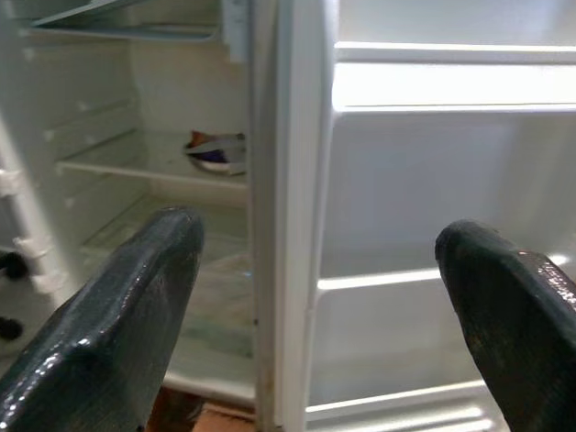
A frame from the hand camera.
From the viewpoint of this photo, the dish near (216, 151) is 60.6 centimeters away.
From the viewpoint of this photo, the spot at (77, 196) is 69.9 centimeters away.
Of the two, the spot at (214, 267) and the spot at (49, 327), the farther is the spot at (214, 267).
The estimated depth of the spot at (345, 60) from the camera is 30.7 centimeters.
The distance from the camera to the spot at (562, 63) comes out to 35.7 centimeters.
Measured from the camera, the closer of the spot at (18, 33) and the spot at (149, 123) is the spot at (18, 33).
